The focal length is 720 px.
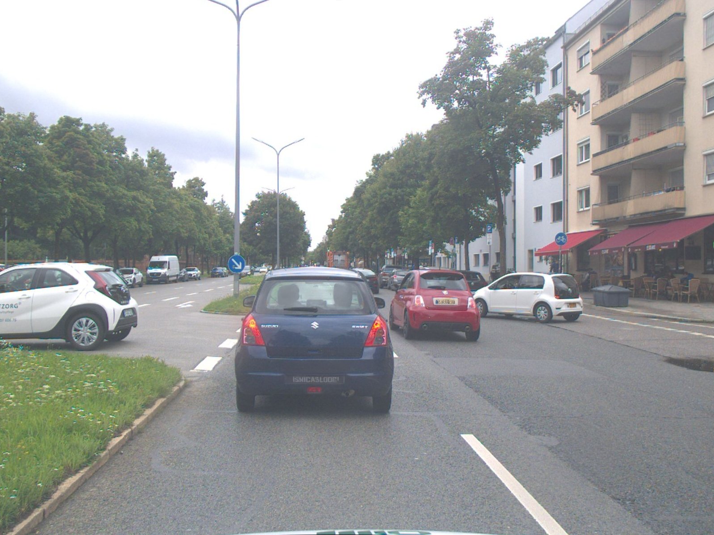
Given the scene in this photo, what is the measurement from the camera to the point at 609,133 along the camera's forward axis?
4124cm

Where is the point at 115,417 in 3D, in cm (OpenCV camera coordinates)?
(-202, 119, 597)

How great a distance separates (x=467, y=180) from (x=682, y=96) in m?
11.0

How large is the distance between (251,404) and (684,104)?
30.5m

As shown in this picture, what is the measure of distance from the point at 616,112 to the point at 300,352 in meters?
35.2

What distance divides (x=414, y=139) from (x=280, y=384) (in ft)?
171

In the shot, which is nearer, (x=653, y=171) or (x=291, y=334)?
(x=291, y=334)

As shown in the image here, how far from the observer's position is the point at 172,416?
7265mm

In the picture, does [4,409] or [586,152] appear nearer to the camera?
[4,409]

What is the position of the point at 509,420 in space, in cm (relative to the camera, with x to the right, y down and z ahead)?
(154, 147, 733)

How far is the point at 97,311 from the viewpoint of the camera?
1263 centimetres

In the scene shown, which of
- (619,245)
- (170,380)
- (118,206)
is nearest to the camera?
(170,380)

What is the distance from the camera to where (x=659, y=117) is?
121 feet

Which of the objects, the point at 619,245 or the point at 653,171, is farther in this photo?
the point at 653,171

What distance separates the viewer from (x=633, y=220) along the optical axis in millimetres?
37294

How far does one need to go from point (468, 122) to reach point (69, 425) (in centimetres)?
2889

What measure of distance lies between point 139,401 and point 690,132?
30.8 meters

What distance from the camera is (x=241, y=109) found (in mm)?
24327

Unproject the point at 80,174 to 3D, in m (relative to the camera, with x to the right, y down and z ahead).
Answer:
(-17.86, -5.68, 45.90)

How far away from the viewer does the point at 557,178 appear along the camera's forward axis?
158 feet

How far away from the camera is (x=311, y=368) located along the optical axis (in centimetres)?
716

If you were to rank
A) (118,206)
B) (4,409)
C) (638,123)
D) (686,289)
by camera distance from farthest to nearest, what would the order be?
(118,206) > (638,123) > (686,289) > (4,409)

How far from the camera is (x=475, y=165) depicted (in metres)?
31.4
